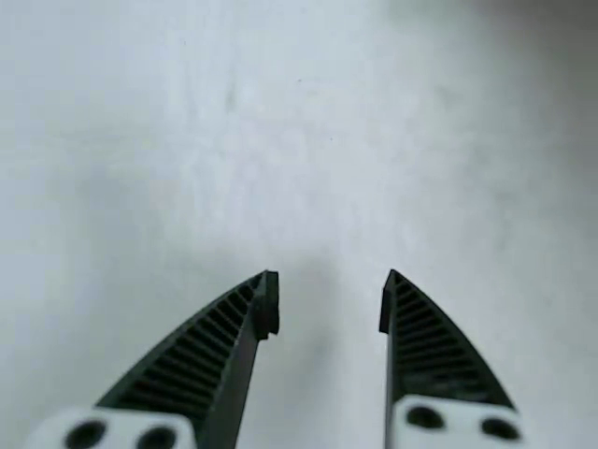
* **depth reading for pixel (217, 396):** 8.2 cm.
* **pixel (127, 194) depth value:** 18.2 cm.
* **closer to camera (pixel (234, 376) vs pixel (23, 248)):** Pixel (234, 376).
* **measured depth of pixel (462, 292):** 14.9 cm.
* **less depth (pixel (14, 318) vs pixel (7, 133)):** Pixel (14, 318).
